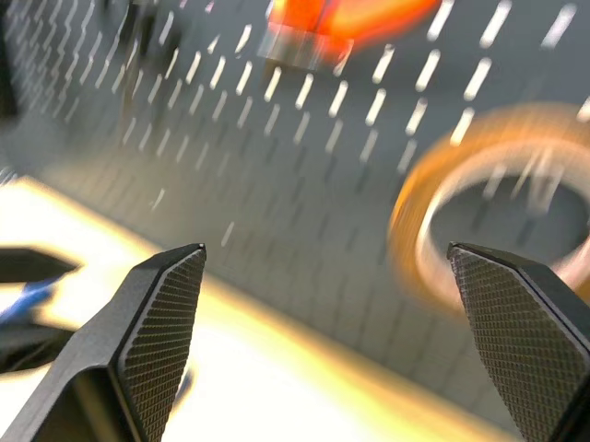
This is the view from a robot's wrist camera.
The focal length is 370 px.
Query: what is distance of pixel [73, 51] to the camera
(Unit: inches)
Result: 13 in
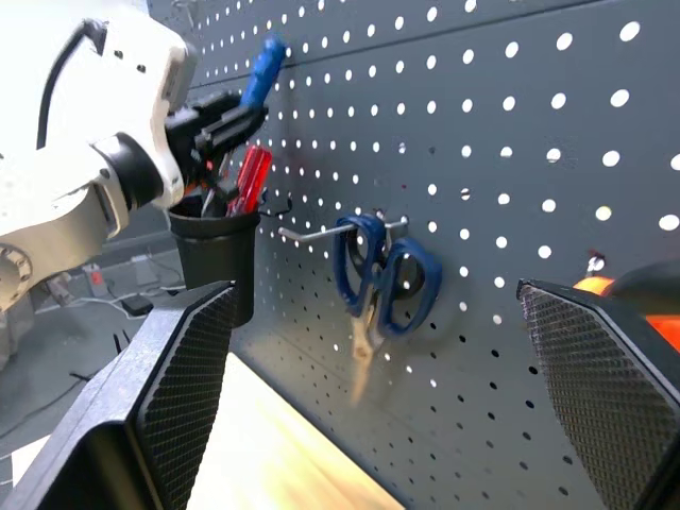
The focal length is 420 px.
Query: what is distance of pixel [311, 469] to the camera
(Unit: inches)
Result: 17 in
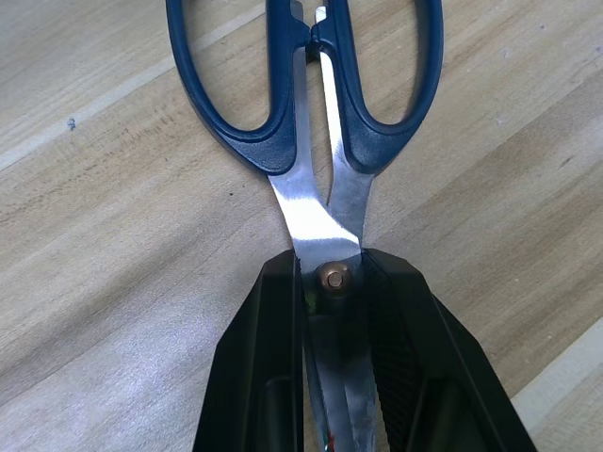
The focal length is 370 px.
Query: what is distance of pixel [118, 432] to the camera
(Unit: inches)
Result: 4 in
